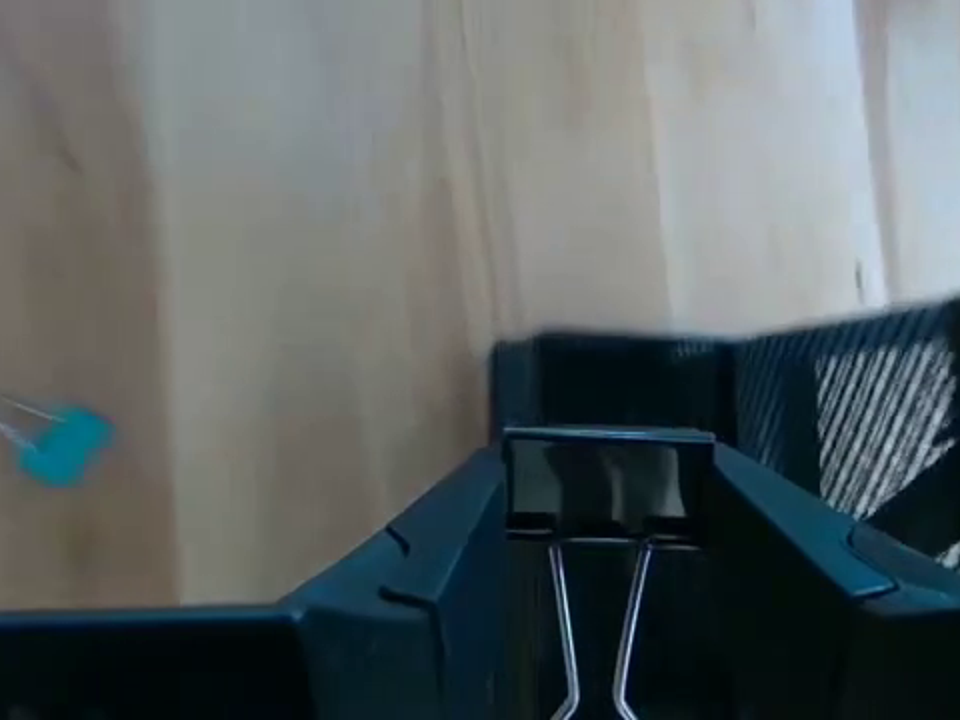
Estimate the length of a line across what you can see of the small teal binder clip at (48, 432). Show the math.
Physical size ≈ 2.3 cm
Edge pixels: (2, 396), (91, 465)
Size in pixels = √((91 - 2)² + (465 - 396)²) = 113 px
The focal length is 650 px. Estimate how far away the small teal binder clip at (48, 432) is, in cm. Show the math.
Depth = focal length × physical size / size in pixels = 650 × 2.3 / 113 = 13.2 cm
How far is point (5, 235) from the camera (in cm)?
13.7
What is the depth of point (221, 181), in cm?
15.3
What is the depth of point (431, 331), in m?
0.168
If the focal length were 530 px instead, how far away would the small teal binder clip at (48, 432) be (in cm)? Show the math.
Depth = focal length × physical size / size in pixels = 530 × 2.3 / 113 = 10.8 cm
